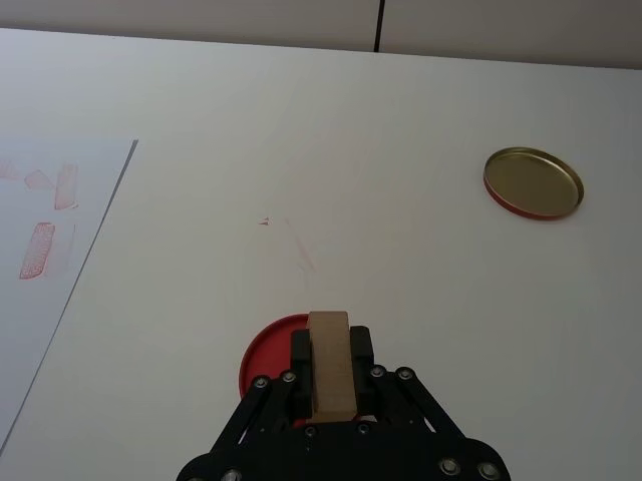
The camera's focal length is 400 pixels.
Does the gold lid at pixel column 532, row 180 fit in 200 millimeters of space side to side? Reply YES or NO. YES
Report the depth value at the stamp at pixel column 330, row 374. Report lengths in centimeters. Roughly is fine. From the lens, the stamp at pixel column 330, row 374 is about 16 centimeters away.
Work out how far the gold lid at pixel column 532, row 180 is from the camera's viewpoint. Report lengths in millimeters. The distance between the lens and the gold lid at pixel column 532, row 180 is 283 millimeters.
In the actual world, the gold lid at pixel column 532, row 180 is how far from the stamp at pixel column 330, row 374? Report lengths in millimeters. Measured point to point, the gold lid at pixel column 532, row 180 and the stamp at pixel column 330, row 374 are 217 millimeters apart.
